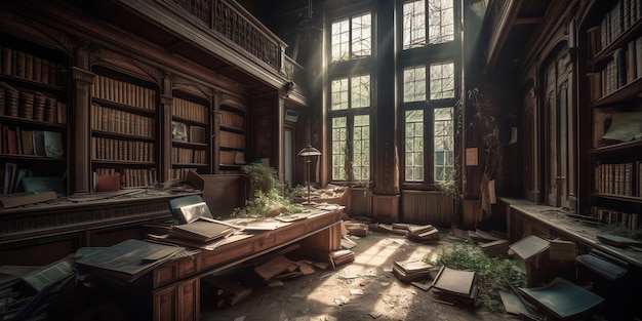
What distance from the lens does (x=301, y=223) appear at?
3.09 m

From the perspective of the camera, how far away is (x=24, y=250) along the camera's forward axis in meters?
2.47

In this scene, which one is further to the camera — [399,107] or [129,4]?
[399,107]

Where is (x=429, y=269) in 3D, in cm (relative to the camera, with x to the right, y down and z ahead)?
(143, 144, 334)

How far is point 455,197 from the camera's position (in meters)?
6.06

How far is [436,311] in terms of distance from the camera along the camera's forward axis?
2.58 meters

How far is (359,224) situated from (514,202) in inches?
120

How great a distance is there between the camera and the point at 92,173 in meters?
3.43

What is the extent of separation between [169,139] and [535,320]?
5.29 m

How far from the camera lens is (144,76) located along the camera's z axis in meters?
4.03

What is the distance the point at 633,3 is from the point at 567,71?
1361 mm

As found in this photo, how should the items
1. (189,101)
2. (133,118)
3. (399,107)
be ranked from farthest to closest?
(399,107), (189,101), (133,118)

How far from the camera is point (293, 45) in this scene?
26.3ft

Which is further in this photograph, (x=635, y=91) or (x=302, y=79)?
(x=302, y=79)

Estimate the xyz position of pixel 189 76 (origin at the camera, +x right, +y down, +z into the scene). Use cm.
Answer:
(-248, -158, 474)

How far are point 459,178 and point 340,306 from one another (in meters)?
4.80

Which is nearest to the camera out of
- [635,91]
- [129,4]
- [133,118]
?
[635,91]

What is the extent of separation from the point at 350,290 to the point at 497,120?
16.5 ft

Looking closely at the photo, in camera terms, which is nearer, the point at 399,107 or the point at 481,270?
the point at 481,270

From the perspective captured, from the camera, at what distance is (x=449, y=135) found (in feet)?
21.2

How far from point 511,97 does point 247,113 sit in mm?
6021

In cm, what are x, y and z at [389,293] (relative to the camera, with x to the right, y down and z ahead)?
(81, 158, 298)

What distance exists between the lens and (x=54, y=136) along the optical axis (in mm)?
3129
